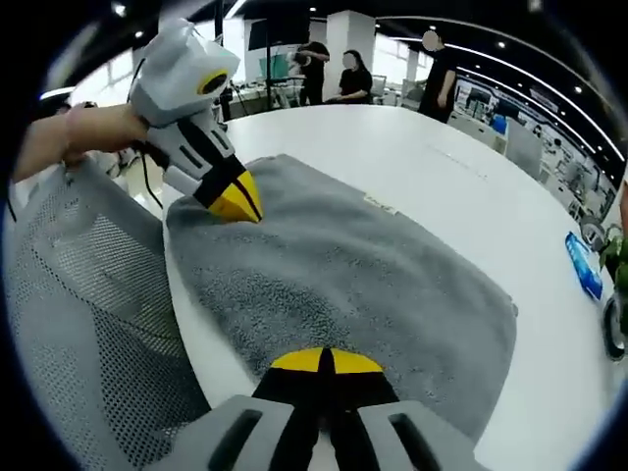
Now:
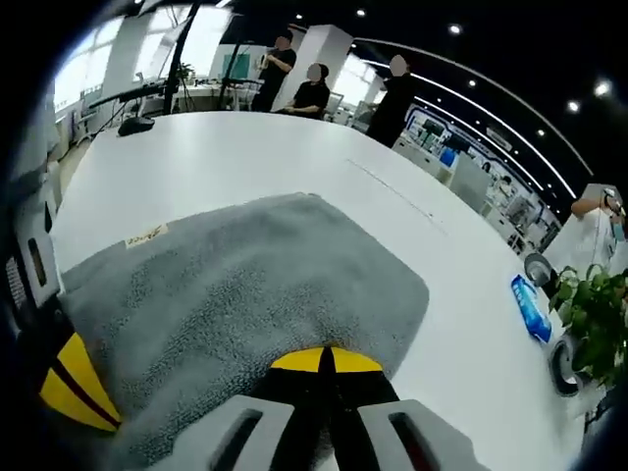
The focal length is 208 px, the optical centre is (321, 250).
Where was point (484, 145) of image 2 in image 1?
[532, 109]
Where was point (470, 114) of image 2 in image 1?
[511, 77]
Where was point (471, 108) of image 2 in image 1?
[510, 71]
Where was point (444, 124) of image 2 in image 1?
[490, 90]
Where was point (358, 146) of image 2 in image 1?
[417, 125]
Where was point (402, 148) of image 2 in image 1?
[455, 121]
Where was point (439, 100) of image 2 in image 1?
[478, 67]
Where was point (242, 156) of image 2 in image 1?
[325, 144]
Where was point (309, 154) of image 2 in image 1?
[376, 137]
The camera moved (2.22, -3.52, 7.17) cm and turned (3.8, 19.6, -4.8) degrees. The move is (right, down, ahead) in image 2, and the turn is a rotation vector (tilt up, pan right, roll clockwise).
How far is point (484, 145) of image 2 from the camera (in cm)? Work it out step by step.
Same point in image 1: (532, 109)
Lens distortion: too large to triangulate
Estimated depth ≈ 379.5 cm
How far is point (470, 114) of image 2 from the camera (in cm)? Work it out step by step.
Same point in image 1: (511, 77)
Lens distortion: too large to triangulate
Estimated depth ≈ 356.1 cm
